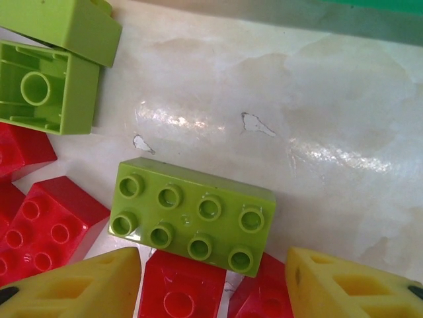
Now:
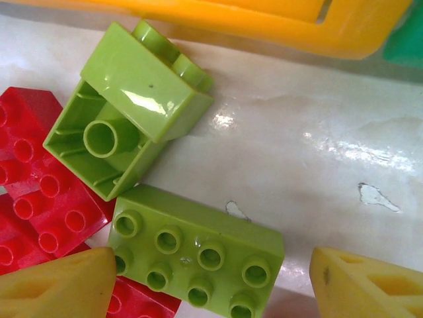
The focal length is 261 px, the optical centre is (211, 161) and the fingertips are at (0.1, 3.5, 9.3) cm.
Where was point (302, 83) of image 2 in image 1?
[190, 27]
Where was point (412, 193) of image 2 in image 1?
[284, 119]
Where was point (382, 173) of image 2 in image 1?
[259, 102]
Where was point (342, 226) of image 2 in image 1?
[231, 152]
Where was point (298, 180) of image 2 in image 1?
[192, 111]
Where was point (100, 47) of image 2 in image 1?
out of view
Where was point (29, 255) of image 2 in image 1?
out of view
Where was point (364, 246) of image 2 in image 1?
[251, 170]
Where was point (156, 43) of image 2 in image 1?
out of view
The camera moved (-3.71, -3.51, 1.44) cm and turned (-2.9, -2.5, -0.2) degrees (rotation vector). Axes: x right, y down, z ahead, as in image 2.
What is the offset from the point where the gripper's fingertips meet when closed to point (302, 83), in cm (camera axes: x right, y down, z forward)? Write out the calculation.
Same point in image 1: (190, 27)
Lens distortion: small
Corrected for the turn = (190, 27) rotated by (2.9, 2.5, 0.2) degrees = (202, 10)
Shift in x = 202 - 302 = -100 px
Pixels from centre = 202 - 211 = -9 px
Depth = (focal length × move right - pixels from centre × move ahead) / shift = (261 × (-3.71) - (-9) × 1.44) / (-100) = (-968.31 - (-12.96)) / (-100) = -955.35 / (-100) = 9.6 cm
Right of the camera = (x - centre x) × depth / focal length = (302 - 211) × 9.6 / 261 = 3.3 cm
Down from the camera = (y - centre y) × depth / focal length = (83 - 161) × 9.6 / 261 = -2.9 cm
Offset = (right, down, depth) - fingertips = (3.3, -2.9, 9.6) - (0.1, 3.5, 9.3) = (3.2, -6.4, 0.3) cm
Is that point where the fingertips would close? no
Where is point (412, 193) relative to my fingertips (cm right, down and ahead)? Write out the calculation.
Same point in image 1: (284, 119)
Lens distortion: small
Corrected for the turn = (284, 119) rotated by (2.9, 2.5, 0.2) degrees = (297, 105)
Shift in x = 297 - 412 = -115 px
Pixels from centre = 297 - 211 = 86 px
Depth = (focal length × move right - pixels from centre × move ahead) / shift = (261 × (-3.71) - 86 × 1.44) / (-115) = (-968.31 - 123.84) / (-115) = -1092.15 / (-115) = 9.5 cm
Right of the camera = (x - centre x) × depth / focal length = (412 - 211) × 9.5 / 261 = 7.3 cm
Down from the camera = (y - centre y) × depth / focal length = (193 - 161) × 9.5 / 261 = 1.2 cm
Offset = (right, down, depth) - fingertips = (7.3, 1.2, 9.5) - (0.1, 3.5, 9.3) = (7.2, -2.3, 0.2) cm
Is that point where the fingertips would close? no
